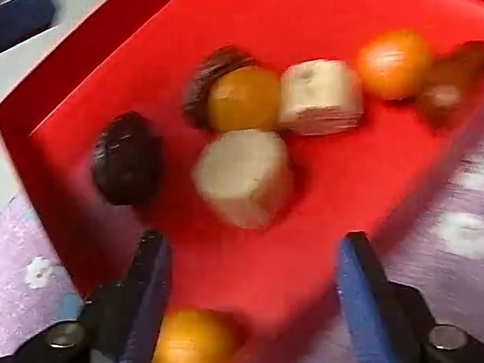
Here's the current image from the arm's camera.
[request] What depth direction, closer to the camera or farther from it, takes the dark fruit at 124,158 to the orange at 194,350?
[reply] Closer.
[request] Which side of the image should the dark fruit at 124,158 move toward to become horizontally centred?
[reply] Right.
[request] Is the dark fruit at 124,158 under 4.4 centimetres wide?
[reply] Yes.
[request] On screen, is the dark fruit at 124,158 positioned down or up compared with the orange at 194,350?
[reply] Up.
